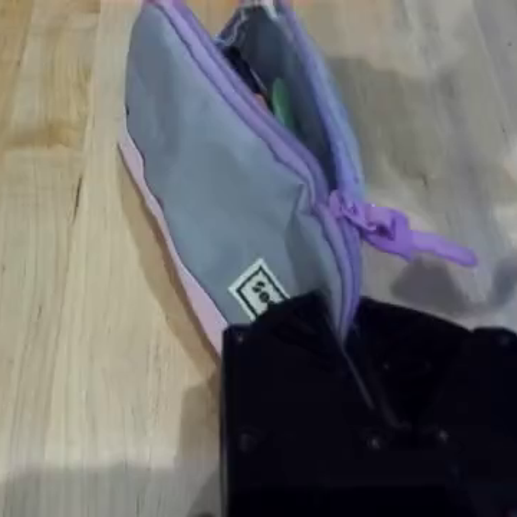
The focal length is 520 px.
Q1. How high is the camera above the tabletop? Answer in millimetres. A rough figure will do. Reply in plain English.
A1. It's 257 mm up.

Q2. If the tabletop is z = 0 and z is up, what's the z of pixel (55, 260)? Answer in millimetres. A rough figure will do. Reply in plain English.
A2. Its height is 0 mm.

